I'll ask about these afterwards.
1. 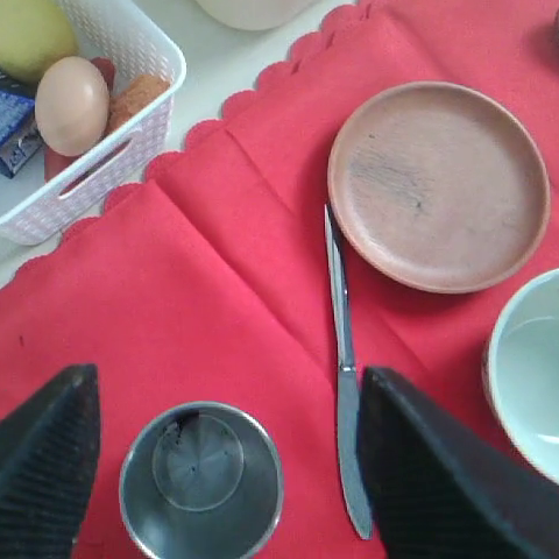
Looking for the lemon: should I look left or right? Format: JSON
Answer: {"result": "left"}
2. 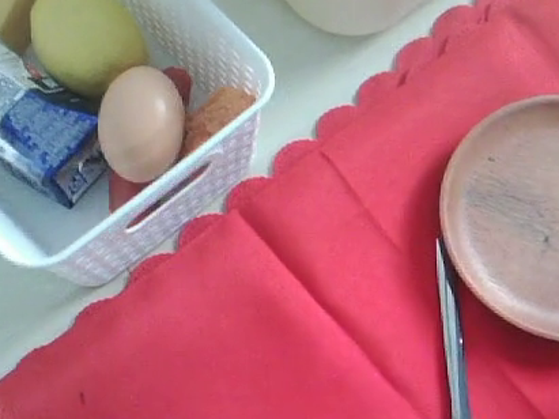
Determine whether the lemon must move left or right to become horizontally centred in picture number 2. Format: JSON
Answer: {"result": "right"}
